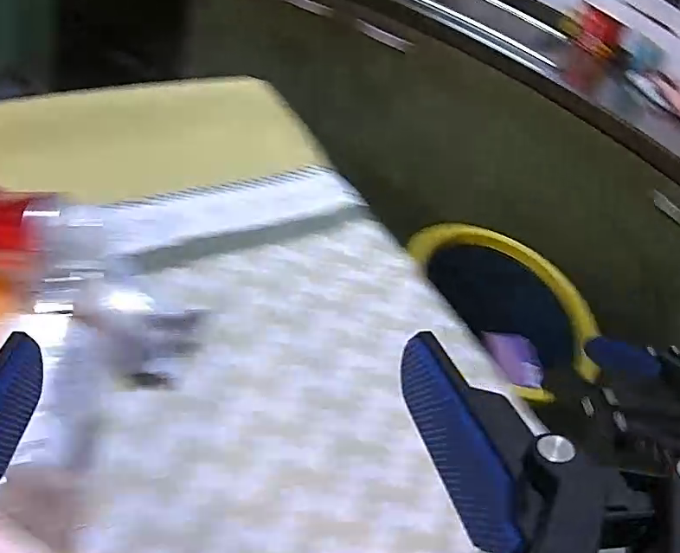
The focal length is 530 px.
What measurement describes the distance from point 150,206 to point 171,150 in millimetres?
78

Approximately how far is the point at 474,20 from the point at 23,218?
87.7cm

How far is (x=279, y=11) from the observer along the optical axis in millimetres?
983

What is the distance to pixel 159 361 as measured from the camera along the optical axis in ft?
0.974

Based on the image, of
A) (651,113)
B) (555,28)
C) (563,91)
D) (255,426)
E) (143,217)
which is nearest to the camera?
(255,426)

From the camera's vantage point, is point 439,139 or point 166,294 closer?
point 166,294

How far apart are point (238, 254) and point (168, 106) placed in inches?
7.39

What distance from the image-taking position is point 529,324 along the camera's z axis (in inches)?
24.49

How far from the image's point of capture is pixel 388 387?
13.74 inches

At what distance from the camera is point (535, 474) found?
83mm

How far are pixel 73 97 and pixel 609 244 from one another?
862 mm

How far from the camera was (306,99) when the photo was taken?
3.465ft

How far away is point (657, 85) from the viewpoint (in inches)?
39.05

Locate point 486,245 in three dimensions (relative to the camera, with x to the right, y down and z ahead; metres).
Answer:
(0.173, -0.032, 0.610)

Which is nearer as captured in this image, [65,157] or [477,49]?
[65,157]

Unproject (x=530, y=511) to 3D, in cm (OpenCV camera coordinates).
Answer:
(3.3, 3.9, 7.8)

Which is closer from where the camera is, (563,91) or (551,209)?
(563,91)

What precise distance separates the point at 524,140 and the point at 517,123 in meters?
0.032

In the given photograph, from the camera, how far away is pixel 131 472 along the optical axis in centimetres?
24.9

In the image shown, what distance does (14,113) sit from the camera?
15.05 inches

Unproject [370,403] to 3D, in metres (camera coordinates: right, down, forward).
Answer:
(0.022, 0.081, 0.335)

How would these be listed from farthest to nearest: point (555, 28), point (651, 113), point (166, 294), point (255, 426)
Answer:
point (555, 28) → point (651, 113) → point (166, 294) → point (255, 426)

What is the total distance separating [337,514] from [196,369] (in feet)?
0.394
